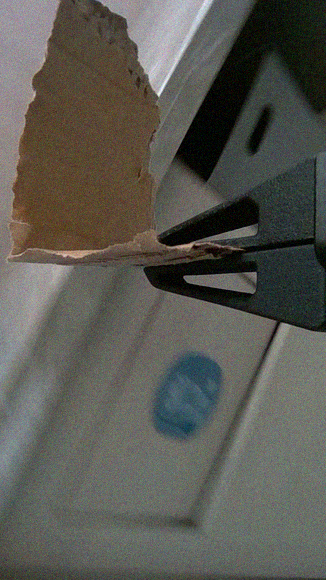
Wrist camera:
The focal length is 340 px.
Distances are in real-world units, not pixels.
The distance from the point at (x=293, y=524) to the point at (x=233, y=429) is 20.6 centimetres.
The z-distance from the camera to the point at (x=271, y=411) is 42.9 centimetres.
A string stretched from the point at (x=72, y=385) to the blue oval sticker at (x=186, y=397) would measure 13.2 centimetres.
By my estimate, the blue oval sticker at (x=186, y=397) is 36.4 centimetres from the camera.
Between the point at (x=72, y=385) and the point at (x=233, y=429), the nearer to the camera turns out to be the point at (x=72, y=385).
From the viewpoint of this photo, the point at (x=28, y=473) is 27.6 centimetres away.
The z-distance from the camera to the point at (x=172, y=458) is 36.4 centimetres.
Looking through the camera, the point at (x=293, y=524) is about 47.8 centimetres away.
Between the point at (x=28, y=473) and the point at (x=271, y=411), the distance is 29.6 centimetres.
